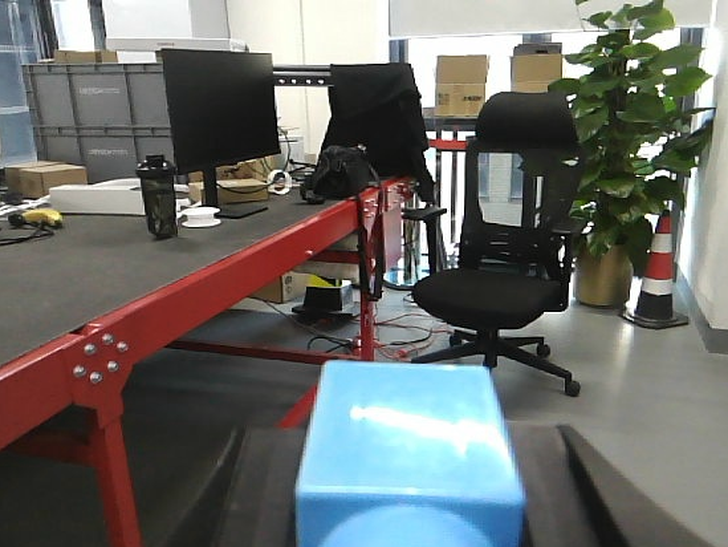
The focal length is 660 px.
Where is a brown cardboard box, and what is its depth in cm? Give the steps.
Pixel: (460, 73)
Edge pixels: (459, 115), (462, 56)
Size in pixels = √((462 − 459)² + (115 − 56)²) = 59 px
True size ≈ 27.5 cm
Distance = focal length × true size / size in pixels = 660 × 27.5 / 59 = 307.6 cm
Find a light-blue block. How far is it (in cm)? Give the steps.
Pixel: (410, 494)
Edge pixels: (296, 499), (523, 499)
Size in pixels = 523 − 296 = 227 px
True size ≈ 2.7 cm
Distance = focal length × true size / size in pixels = 660 × 2.7 / 227 = 7.9 cm
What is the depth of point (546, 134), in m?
2.449
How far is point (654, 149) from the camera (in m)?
3.195
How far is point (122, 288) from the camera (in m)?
1.277
